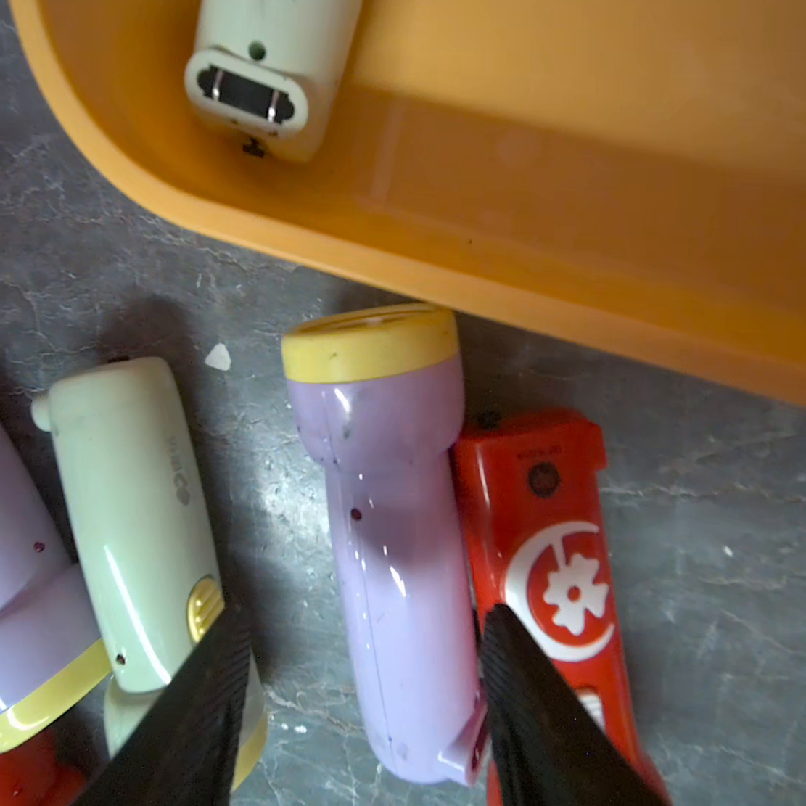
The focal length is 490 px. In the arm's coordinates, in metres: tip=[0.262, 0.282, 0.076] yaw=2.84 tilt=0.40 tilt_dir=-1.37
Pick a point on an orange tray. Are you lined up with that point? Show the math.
Orange tray: at (713, 157)
Where the gripper would land: (384, 565)
Error right in the image ≈ 0.081 m
Error up in the image ≈ 0.095 m
Image right, in the arm's axes = (cos(yaw), sin(yaw)) = (cos(2.84), sin(2.84)) = (-0.955, 0.297)
Image up, in the arm's axes = (-sin(yaw), cos(yaw)) = (-0.297, -0.955)
Move = error right × image right + error up × image up = 0.081 × (-0.955, 0.297) + 0.095 × (-0.297, -0.955) = (-0.106, -0.067) m
Target = tip + move = (0.262, 0.282) + (-0.106, -0.067) = (0.156, 0.215) m
Distance to move = √((-0.106)² + (-0.067)²) = 0.125 m
Lined up (within 0.02 m)? 0.125 ≥ 0.02, so no
